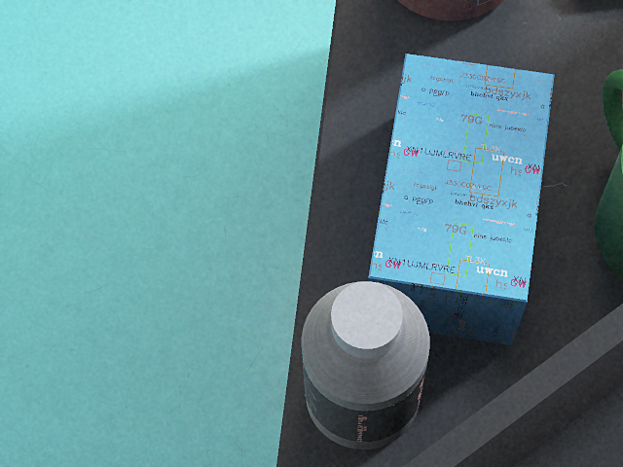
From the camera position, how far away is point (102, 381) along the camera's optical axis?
145.1 cm

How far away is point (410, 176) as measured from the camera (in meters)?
0.690

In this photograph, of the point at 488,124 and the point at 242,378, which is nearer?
the point at 488,124

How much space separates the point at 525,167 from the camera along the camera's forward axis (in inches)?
27.19

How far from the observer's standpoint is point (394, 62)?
2.584 feet

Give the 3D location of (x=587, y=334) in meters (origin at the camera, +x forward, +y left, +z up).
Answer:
(0.601, -0.114, -0.042)

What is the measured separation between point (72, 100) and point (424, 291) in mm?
966

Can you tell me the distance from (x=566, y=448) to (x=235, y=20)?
0.989 meters

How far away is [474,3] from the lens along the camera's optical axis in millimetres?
776

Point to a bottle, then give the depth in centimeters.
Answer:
(364, 364), 62.0 centimeters

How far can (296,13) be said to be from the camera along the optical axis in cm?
161.0

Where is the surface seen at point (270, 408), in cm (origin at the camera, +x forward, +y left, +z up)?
(143.8, 4.1, -17.2)

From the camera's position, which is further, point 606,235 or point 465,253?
point 606,235

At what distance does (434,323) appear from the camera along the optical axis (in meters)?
0.713

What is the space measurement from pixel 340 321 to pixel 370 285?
2.1cm

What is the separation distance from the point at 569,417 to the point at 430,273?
0.098m

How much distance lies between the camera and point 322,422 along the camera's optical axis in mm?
690
